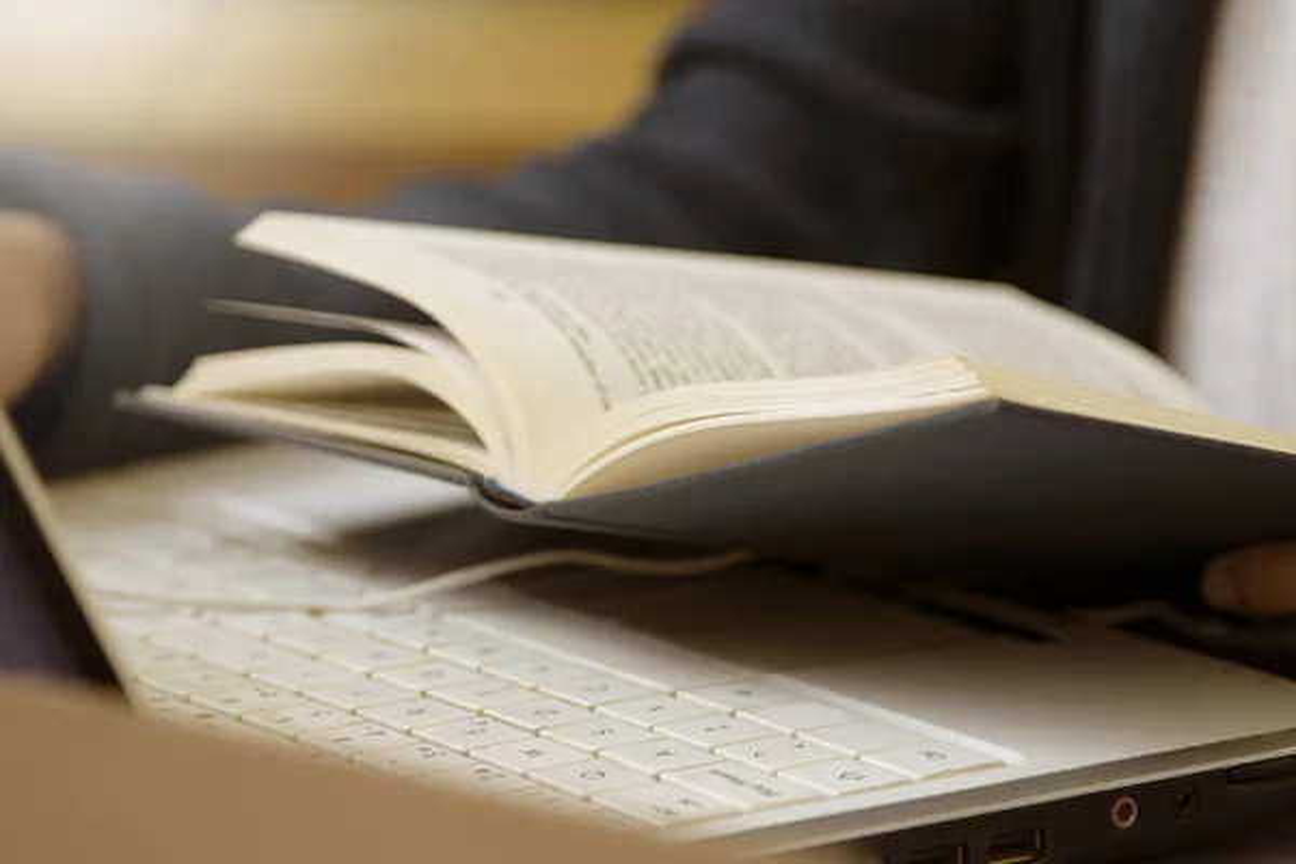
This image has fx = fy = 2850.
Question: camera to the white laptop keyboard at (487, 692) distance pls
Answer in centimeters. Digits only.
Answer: 57.3

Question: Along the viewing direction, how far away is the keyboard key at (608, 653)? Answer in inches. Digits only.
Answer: 23.9

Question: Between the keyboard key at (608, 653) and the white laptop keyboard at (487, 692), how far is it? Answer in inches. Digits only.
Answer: 1.6

